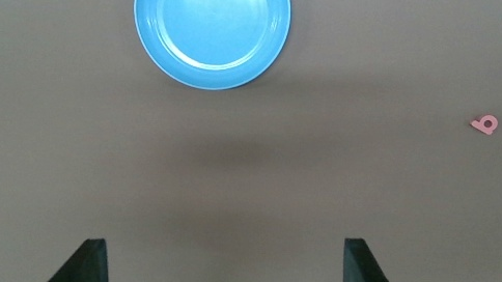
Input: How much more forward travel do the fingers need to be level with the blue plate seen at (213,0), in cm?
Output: 37.1 cm
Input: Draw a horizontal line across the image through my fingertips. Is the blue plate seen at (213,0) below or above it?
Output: above
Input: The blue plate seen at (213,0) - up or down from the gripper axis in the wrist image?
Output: up
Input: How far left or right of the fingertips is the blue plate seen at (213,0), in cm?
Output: 4.1 cm left
